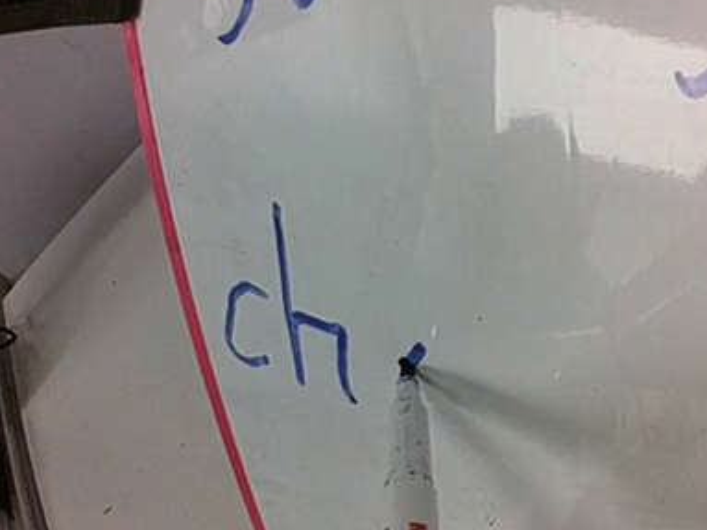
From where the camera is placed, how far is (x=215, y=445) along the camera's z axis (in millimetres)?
327

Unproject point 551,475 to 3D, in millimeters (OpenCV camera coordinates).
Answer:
(41, 45, 125)

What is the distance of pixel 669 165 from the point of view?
3.46 inches

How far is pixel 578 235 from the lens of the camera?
0.103 m

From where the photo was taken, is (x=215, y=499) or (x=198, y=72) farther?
(x=215, y=499)

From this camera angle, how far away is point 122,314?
0.441 m

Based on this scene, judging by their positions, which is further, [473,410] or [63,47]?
[63,47]

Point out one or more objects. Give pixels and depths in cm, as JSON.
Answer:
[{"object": "marker", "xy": [405, 506], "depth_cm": 10.3}]

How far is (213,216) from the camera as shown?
0.167 m

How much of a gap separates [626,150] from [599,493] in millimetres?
71

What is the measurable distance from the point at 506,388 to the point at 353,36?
76 mm

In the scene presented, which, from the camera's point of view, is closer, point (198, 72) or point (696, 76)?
point (696, 76)

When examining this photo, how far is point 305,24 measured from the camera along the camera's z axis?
4.89 inches

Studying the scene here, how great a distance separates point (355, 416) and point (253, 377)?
3.9cm

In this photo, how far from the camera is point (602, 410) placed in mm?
111

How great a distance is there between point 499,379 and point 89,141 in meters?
0.565

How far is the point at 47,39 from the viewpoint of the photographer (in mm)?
517

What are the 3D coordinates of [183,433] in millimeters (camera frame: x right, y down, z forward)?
(-97, 94, 345)
